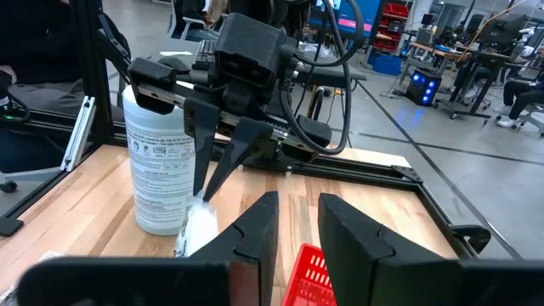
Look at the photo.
Determine whether pixel (529, 187) is positioned at a distance of less than 5.5 meters from the camera. Yes or no?
Yes.
Pixel (521, 59) and pixel (134, 136): which one is nearer to the camera?
pixel (134, 136)
Tell me the distance between pixel (529, 187) and pixel (134, 136). Give it in m. Just the number.
3.69
Which has the larger distance to the camera, pixel (411, 115) or pixel (245, 116)?
pixel (411, 115)
Guess how far pixel (478, 110) is from the lens. Give it in m. Just the number.
4.57
From this vantage point, how far off is pixel (114, 223)? Give it in m. Just the number.
0.43
Could you work out the distance between pixel (114, 223) and pixel (521, 59)? Give it in m. Just the number.
5.17
